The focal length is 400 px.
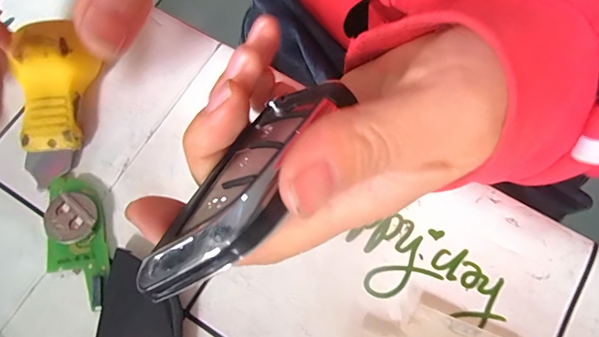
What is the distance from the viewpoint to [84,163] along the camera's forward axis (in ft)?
0.557

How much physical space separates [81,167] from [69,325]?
0.062m

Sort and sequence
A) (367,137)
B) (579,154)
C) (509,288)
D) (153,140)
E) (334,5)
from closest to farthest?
(367,137) < (579,154) < (509,288) < (153,140) < (334,5)

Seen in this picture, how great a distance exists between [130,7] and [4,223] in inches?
4.29

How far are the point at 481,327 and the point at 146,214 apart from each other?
12.1 cm

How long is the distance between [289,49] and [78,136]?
19.8 centimetres

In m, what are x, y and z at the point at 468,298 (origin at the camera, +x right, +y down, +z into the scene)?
(0.062, 0.048, 0.149)

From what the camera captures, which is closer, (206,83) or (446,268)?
(446,268)

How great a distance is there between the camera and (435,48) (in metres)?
0.112

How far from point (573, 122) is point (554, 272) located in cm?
5.8

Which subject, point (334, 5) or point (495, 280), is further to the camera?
point (334, 5)

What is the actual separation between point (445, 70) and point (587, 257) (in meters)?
0.103

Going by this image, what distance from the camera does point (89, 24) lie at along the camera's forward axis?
11.1 centimetres

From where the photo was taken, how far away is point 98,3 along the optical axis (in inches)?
4.43

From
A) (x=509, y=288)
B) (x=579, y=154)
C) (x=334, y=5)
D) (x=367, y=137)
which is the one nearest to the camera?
(x=367, y=137)

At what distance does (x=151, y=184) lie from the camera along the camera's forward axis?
0.545 ft

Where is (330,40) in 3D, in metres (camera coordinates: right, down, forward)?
(0.024, -0.098, 0.311)

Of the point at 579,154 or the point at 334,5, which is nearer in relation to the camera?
the point at 579,154

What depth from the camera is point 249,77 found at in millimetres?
128

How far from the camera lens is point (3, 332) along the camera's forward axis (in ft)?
0.492

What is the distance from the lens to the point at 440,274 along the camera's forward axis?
0.153 metres

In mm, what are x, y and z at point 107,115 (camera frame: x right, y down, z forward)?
(-83, -23, 176)

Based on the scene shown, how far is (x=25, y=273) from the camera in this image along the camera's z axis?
0.157 meters
